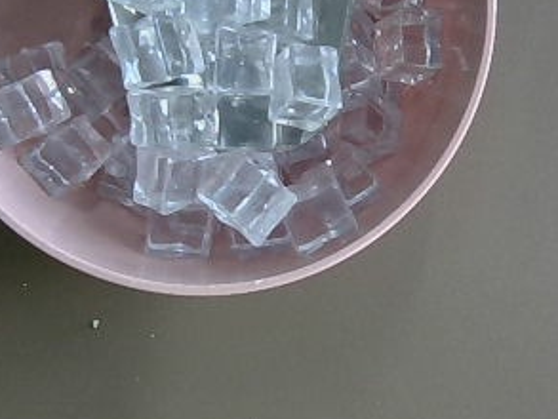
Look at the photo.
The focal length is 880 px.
### Depth estimate for the spot at pixel (355,408), please. Use millimeters.
387 millimetres

### I need to know which is nearer the camera, the spot at pixel (395,170) or the spot at pixel (294,328).
The spot at pixel (395,170)

### Does the camera see the spot at pixel (498,223) from a shorter distance than the spot at pixel (338,29)?
No

### depth of the spot at pixel (509,416)
Use millimeters.
386 millimetres

### Determine whether the spot at pixel (461,212) is located at a distance greater than 290 millimetres from the camera.
Yes

